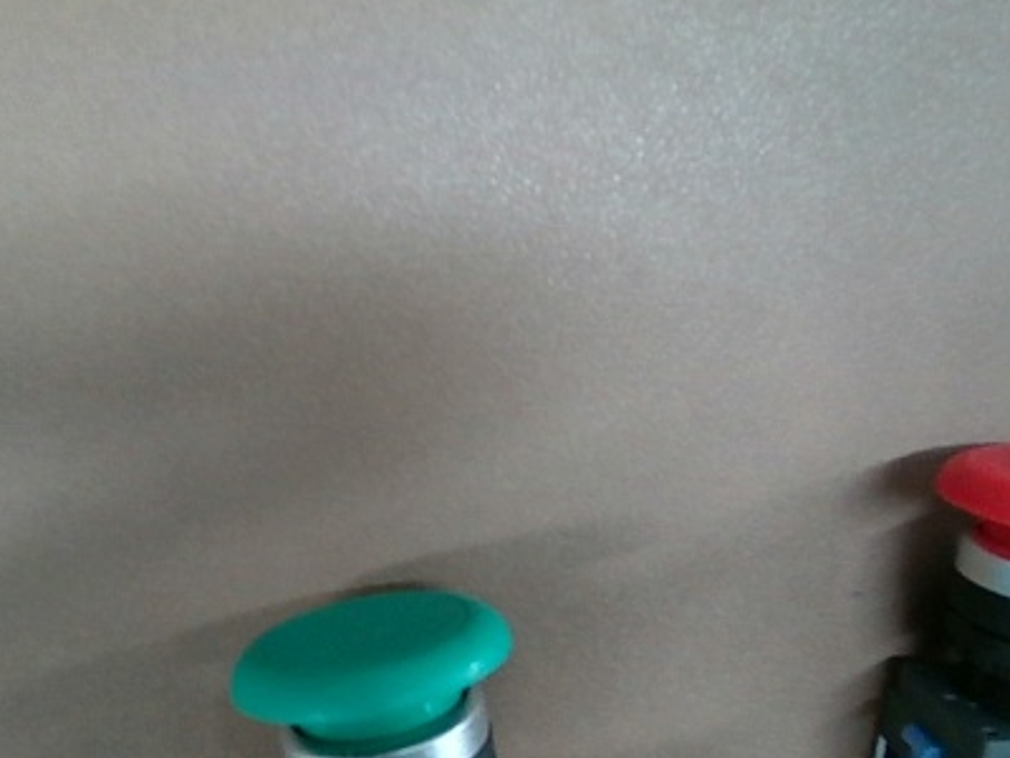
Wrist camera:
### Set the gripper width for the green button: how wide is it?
~34 mm

